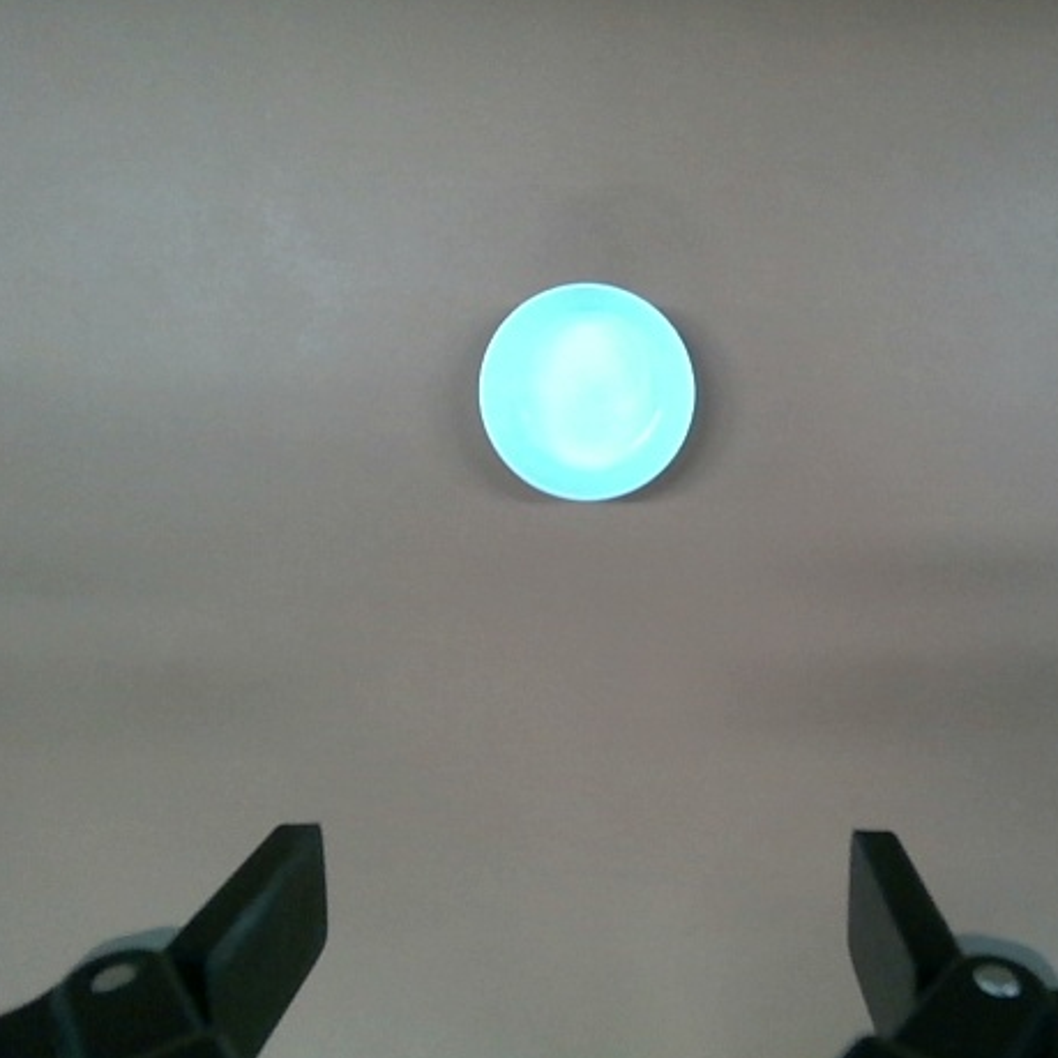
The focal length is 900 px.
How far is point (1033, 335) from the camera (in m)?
0.53
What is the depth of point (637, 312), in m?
0.50
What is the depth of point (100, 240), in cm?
52.0
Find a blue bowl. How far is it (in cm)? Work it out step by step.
Position in the image: (586, 393)
Edge pixels: (478, 391), (697, 391)
Span in the image = 697 - 478 = 219 px
Actual span ≈ 12.4 cm
Distance = focal length × actual span / span in the image = 900 × 12.4 / 219 = 51.0 cm
